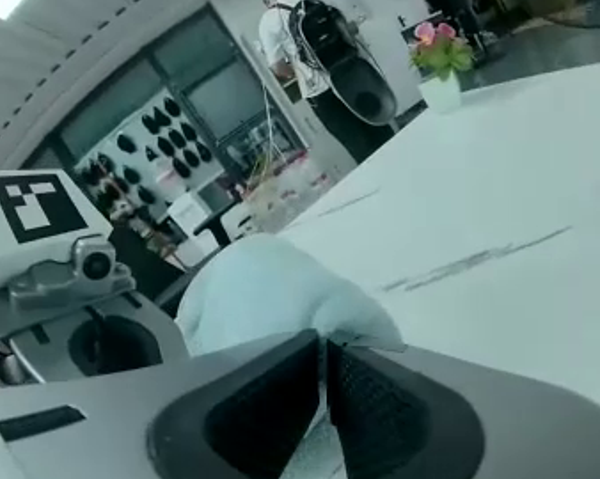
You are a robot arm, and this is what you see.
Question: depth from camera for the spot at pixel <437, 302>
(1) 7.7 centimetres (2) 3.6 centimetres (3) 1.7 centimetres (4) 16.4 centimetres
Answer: 4

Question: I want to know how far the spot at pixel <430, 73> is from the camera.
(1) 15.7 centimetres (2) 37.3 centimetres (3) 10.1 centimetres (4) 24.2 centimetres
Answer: 2

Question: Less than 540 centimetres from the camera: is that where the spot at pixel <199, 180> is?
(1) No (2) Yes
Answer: 2

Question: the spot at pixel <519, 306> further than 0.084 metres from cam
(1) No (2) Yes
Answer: 2

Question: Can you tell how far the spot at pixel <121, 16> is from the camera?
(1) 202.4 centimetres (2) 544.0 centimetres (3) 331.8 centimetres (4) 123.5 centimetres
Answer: 1

